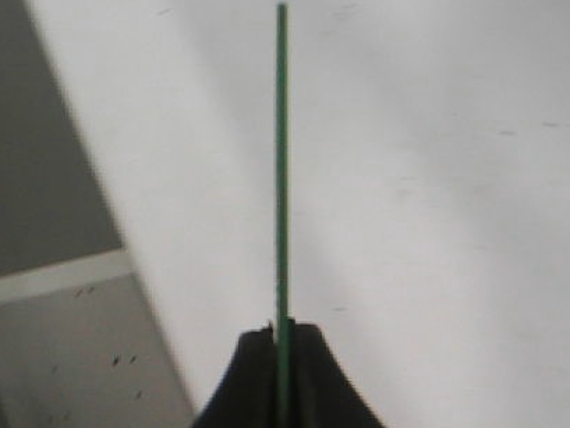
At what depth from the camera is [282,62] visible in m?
0.277

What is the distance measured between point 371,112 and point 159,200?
94mm

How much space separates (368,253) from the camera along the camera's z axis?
0.840 ft

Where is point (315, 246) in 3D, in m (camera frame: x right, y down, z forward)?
(0.012, 0.012, 0.262)

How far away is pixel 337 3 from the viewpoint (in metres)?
0.278

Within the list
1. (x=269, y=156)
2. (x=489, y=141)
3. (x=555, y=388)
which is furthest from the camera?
(x=269, y=156)

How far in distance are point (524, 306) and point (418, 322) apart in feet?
0.117

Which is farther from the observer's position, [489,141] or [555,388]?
[489,141]

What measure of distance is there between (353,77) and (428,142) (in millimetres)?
41

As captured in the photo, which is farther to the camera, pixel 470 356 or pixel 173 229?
pixel 173 229

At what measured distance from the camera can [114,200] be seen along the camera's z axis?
29.1cm

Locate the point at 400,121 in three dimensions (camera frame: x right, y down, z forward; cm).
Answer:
(4.4, -3.5, 26.2)

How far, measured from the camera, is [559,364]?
9.08 inches

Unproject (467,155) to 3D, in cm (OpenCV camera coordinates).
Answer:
(6.6, -2.1, 25.2)

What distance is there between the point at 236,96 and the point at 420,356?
0.414ft

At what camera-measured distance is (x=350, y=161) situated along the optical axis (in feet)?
0.868

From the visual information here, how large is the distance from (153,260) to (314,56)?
0.106m

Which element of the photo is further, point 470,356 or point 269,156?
point 269,156

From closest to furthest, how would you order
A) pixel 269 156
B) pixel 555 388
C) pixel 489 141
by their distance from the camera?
1. pixel 555 388
2. pixel 489 141
3. pixel 269 156

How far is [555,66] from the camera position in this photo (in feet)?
0.816

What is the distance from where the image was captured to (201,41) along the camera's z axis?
0.294 metres

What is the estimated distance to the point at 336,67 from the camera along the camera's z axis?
274 mm

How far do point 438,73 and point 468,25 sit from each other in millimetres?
21
